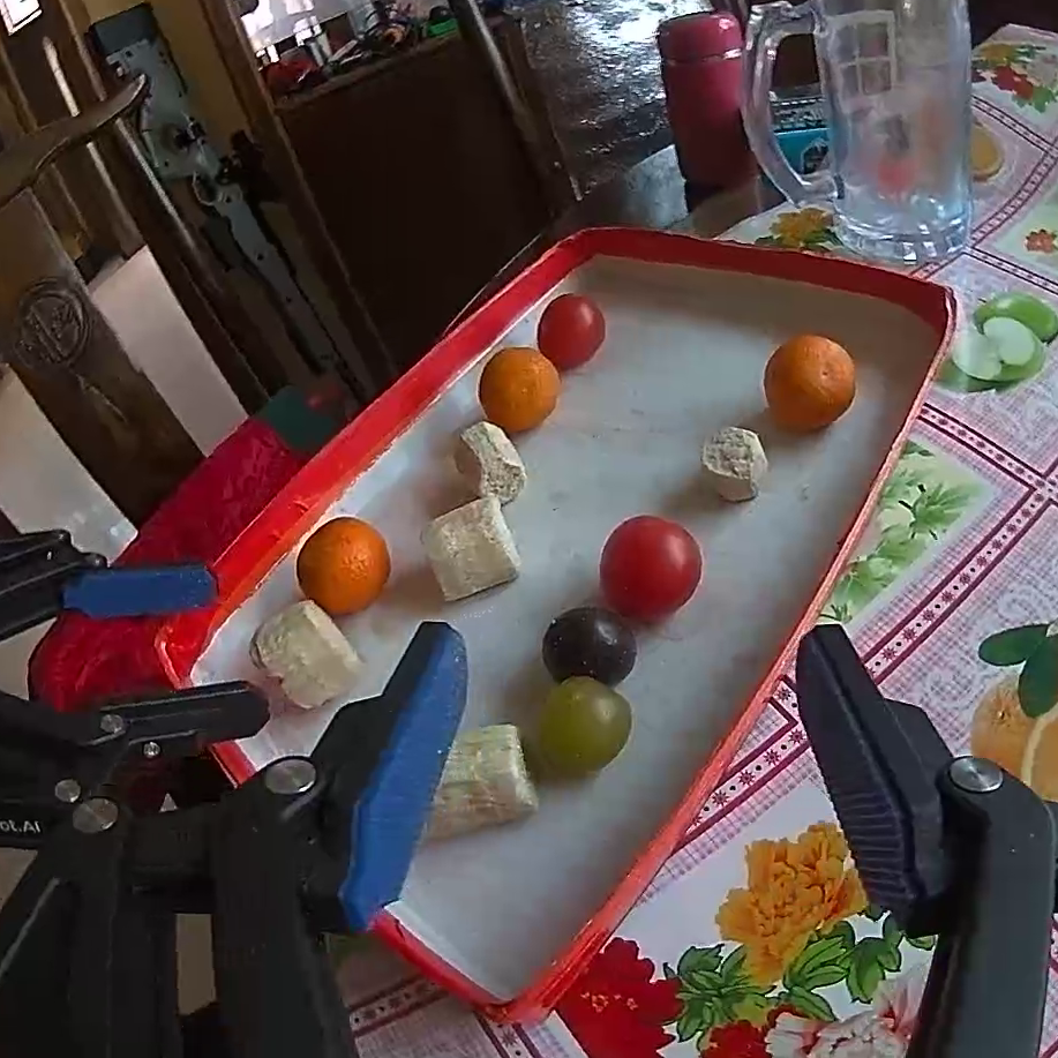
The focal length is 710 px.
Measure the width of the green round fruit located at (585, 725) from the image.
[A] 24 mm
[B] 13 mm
[A] 24 mm
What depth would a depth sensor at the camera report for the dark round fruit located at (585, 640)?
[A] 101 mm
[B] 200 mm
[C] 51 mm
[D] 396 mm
[B] 200 mm
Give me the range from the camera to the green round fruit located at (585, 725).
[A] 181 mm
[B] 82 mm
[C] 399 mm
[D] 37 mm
[A] 181 mm
